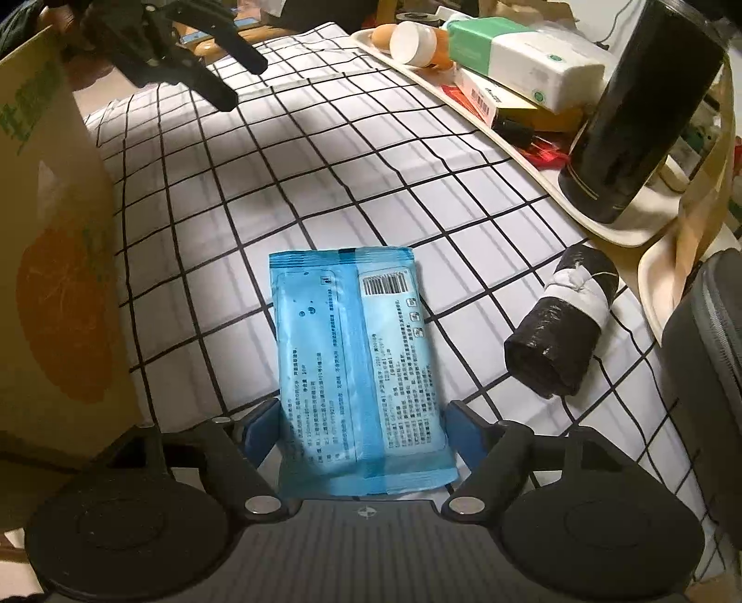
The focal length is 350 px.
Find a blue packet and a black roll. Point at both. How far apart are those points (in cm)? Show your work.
Blue packet: pixel (361, 428), depth: about 14.4 cm
Black roll: pixel (550, 350), depth: about 15.2 cm
Gap in the image plane: about 9.6 cm
Depth gap = 15.2 - 14.4 = 0.8 cm
Straight-line distance = sqrt(gap in the image plane^2 + depth gap^2) = sqrt(9.6^2 + 0.8^2) = 9.6 cm
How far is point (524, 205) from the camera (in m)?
0.229
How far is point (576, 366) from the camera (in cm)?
15.0
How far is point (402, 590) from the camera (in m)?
0.037
